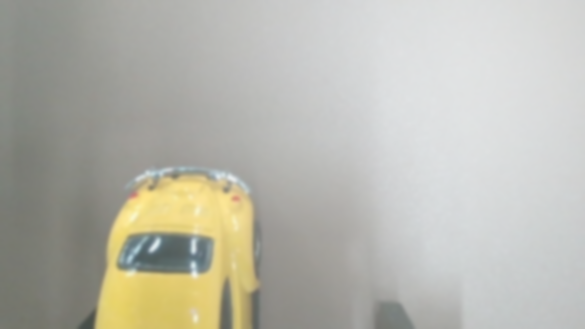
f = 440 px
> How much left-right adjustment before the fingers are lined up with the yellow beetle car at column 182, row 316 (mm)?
left: 13 mm
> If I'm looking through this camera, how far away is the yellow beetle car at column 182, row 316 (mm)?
about 105 mm
